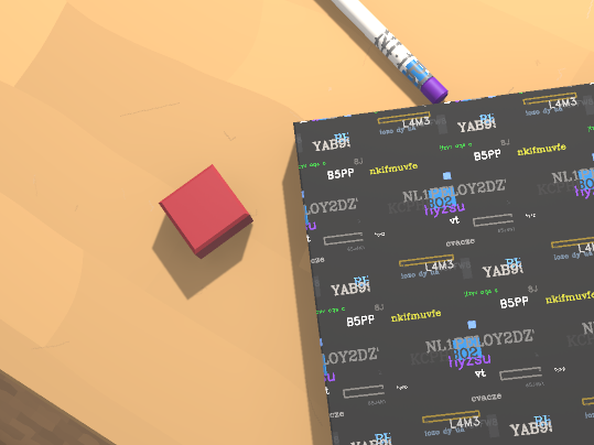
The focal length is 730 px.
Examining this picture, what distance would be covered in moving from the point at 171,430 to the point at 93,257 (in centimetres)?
8.9

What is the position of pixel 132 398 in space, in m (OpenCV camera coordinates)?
(-0.075, 0.081, 0.334)

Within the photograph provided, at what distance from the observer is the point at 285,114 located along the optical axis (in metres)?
0.356

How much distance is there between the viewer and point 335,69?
0.358m

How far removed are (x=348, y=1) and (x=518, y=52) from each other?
8.7 cm

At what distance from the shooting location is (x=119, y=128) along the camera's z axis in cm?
35.9

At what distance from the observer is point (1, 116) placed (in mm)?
364

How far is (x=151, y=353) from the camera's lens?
1.108 feet

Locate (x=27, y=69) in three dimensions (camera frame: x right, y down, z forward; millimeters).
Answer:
(-138, -78, 368)

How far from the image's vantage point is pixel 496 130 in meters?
0.325

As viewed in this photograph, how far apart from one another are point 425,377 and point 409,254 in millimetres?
52

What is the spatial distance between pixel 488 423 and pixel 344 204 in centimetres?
10.9

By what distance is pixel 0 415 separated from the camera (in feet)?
3.504

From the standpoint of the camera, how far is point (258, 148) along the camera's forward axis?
35.3 centimetres
